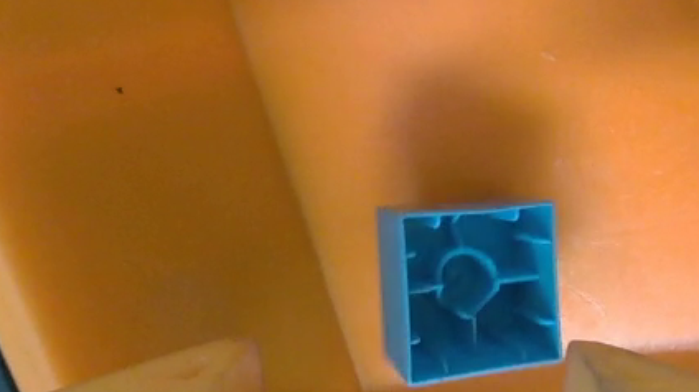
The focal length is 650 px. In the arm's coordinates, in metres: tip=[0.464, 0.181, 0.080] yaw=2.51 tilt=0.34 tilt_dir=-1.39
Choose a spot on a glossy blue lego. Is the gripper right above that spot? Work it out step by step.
Glossy blue lego: at (467, 270)
Where the gripper would land: (459, 266)
Gap right in the picture ≈ 0.001 m
Gap up in the picture ≈ -0.002 m
Picture right, in the arm's axes = (cos(yaw), sin(yaw)) = (cos(2.51), sin(2.51)) = (-0.807, 0.590)
Picture up, in the arm's axes = (-sin(yaw), cos(yaw)) = (-0.590, -0.807)
Move = gap right × picture right + gap up × picture up = 0.001 × (-0.807, 0.590) + (-0.002) × (-0.590, -0.807) = (0.000, 0.002) m
Goal = tip + move = (0.464, 0.181) + (0.000, 0.002) = (0.464, 0.183) m
Length of the move = √(0.000² + 0.002²) = 0.002 m
Lined up (within 0.02 m)? 0.002 < 0.02, so yes
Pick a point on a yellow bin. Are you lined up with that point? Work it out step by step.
Yellow bin: at (221, 0)
Where the gripper would land: (459, 266)
Gap right in the picture ≈ -0.057 m
Gap up in the picture ≈ 0.050 m
Picture right, in the arm's axes = (cos(yaw), sin(yaw)) = (cos(2.51), sin(2.51)) = (-0.807, 0.590)
Picture up, in the arm's axes = (-sin(yaw), cos(yaw)) = (-0.590, -0.807)
Move = gap right × picture right + gap up × picture up = -0.057 × (-0.807, 0.590) + 0.050 × (-0.590, -0.807) = (0.016, -0.074) m
Goal = tip + move = (0.464, 0.181) + (0.016, -0.074) = (0.480, 0.107) m
Length of the move = √(0.016² + (-0.074)²) = 0.076 m
Lined up (within 0.02 m)? 0.076 ≥ 0.02, so no
